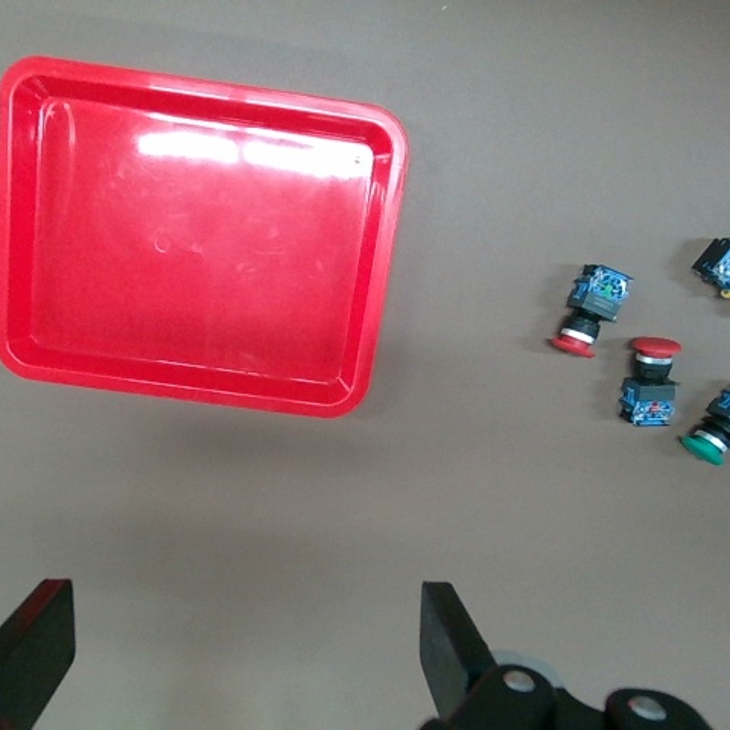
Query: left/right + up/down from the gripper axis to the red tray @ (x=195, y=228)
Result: 7.0 centimeters left / 15.6 centimeters up
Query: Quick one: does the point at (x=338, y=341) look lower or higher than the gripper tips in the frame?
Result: higher
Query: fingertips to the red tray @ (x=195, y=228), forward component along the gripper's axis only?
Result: approximately 36.6 centimeters
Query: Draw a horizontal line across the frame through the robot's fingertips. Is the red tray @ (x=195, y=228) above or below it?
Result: above
